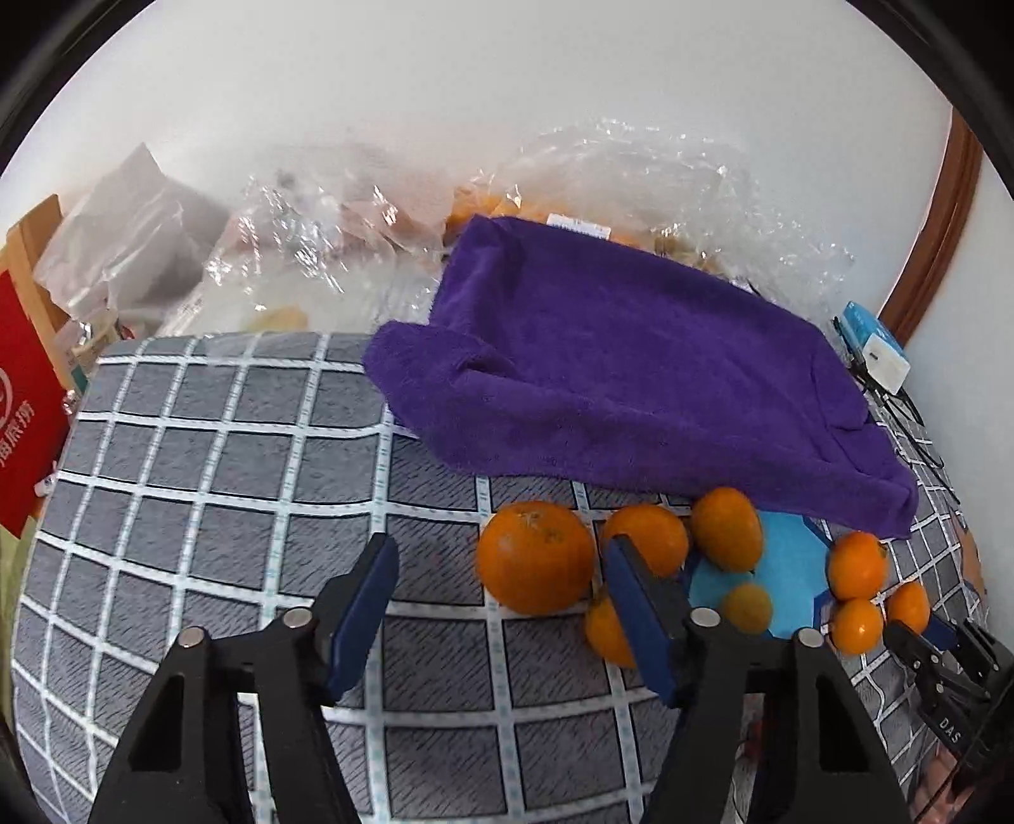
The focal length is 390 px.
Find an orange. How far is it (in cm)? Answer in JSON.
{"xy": [537, 550], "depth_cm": 11.9}
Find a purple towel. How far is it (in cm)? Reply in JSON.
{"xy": [564, 353], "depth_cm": 21.8}
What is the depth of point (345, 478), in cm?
15.1
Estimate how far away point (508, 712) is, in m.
0.11
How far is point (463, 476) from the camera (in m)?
0.16
